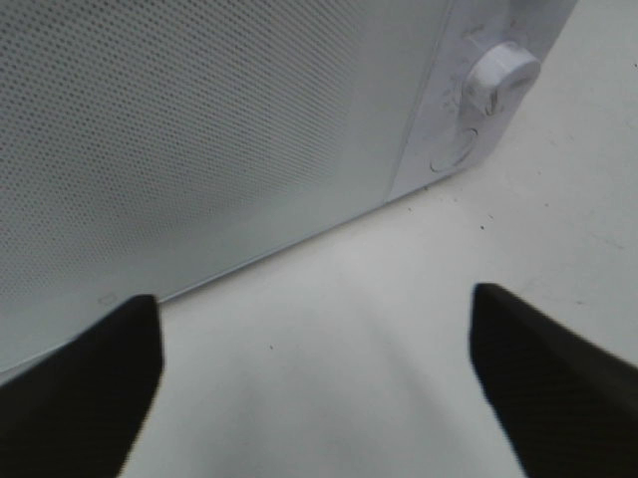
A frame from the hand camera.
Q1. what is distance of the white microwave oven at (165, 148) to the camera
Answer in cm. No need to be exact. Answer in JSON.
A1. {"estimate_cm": 19}

